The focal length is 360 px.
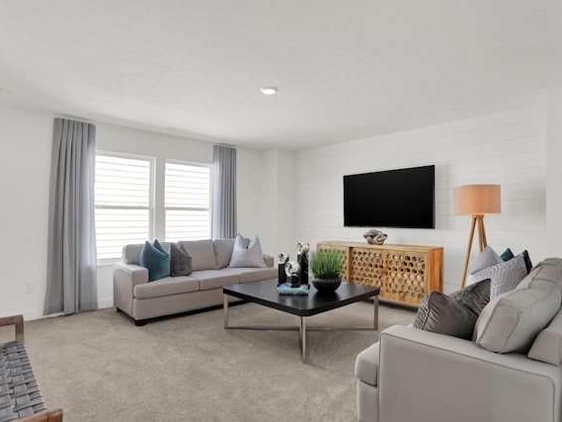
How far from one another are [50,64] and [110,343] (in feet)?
8.07

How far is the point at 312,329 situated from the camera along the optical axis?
356 cm

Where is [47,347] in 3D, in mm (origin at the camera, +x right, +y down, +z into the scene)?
(-2087, 1220, 3224)

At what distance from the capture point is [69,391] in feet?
7.94

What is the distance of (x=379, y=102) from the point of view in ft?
12.6

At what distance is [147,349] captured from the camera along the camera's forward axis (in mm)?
3189

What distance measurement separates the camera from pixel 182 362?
2.90m

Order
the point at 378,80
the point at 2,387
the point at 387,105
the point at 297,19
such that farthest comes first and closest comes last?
1. the point at 387,105
2. the point at 378,80
3. the point at 297,19
4. the point at 2,387

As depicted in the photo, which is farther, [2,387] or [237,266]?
[237,266]

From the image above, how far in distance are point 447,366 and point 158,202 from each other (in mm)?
4515

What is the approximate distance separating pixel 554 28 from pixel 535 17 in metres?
0.24

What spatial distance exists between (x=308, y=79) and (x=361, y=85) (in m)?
0.52

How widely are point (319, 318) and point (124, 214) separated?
2948 mm

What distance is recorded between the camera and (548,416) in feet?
4.28

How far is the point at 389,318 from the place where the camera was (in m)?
4.19

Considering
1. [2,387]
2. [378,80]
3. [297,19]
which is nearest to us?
[2,387]

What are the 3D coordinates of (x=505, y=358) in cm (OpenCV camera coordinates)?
(89, 58, 144)

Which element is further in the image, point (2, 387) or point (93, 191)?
point (93, 191)

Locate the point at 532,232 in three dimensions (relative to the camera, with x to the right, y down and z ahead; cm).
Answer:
(271, 23, 392)

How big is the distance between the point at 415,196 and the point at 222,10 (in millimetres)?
3595

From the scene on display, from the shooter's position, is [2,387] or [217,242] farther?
[217,242]

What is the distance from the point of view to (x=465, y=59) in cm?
280

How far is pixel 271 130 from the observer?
16.6 ft
